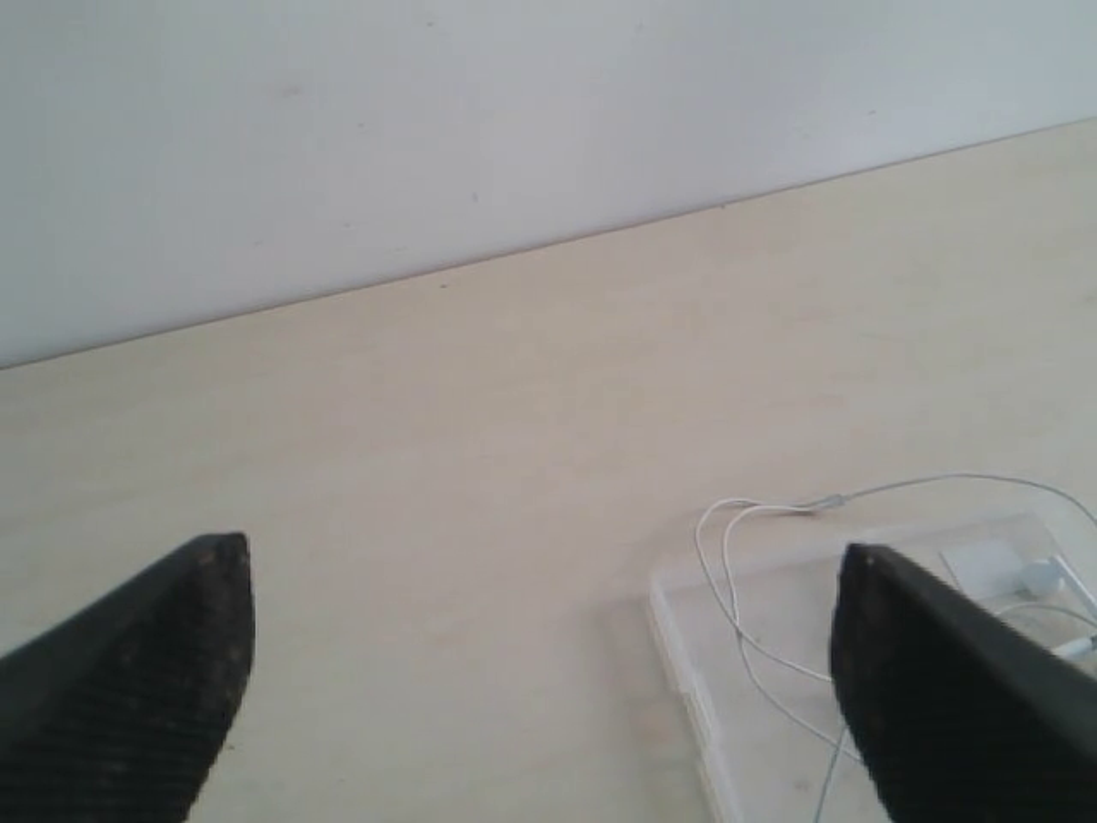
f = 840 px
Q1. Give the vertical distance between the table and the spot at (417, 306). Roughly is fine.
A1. 0 mm

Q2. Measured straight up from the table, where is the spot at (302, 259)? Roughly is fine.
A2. 26 mm

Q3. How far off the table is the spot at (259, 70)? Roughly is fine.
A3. 139 mm

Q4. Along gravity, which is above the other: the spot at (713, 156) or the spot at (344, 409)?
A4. The spot at (713, 156)

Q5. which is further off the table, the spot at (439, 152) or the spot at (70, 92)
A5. The spot at (70, 92)

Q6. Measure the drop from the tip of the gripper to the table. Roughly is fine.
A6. 227 mm

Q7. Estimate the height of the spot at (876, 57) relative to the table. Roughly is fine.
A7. 83 mm

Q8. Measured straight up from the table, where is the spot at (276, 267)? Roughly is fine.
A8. 24 mm

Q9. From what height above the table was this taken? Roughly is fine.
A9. 339 mm

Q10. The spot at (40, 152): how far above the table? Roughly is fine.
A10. 118 mm

